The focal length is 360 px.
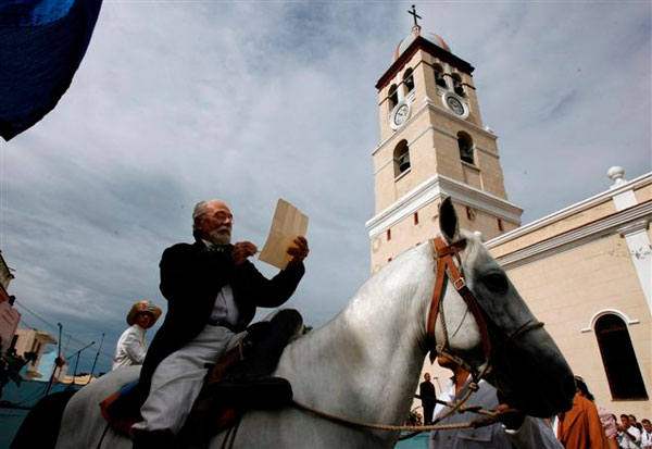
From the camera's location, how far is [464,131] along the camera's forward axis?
2105 cm

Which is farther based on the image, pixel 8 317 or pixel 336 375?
pixel 8 317

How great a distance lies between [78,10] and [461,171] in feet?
62.4

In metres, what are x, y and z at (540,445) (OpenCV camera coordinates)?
(1.41, 1.45, 2.38)

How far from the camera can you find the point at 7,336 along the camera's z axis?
66.7 feet

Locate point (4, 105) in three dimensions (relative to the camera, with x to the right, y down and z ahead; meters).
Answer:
(-1.67, -0.61, 1.88)

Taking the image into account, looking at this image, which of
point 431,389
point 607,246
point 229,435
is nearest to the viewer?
point 229,435

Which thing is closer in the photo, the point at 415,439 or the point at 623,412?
the point at 415,439

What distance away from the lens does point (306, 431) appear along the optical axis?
1537 mm

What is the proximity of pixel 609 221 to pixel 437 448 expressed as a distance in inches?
460

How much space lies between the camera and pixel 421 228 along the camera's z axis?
57.4 ft

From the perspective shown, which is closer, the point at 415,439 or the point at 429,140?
the point at 415,439

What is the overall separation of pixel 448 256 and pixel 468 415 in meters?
1.78

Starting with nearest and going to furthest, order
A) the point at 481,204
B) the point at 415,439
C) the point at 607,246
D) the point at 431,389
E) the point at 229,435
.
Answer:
the point at 229,435
the point at 415,439
the point at 431,389
the point at 607,246
the point at 481,204

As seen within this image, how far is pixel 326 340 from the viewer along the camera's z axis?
178cm

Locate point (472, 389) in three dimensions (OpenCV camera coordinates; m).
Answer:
(0.67, 0.75, 1.65)

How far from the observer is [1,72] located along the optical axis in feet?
5.97

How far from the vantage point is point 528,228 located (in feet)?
45.4

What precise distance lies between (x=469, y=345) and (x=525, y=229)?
1423 centimetres

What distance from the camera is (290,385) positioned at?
1583mm

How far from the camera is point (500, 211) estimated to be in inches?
742

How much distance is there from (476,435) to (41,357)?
51.2 metres

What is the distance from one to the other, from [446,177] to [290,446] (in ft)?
57.0
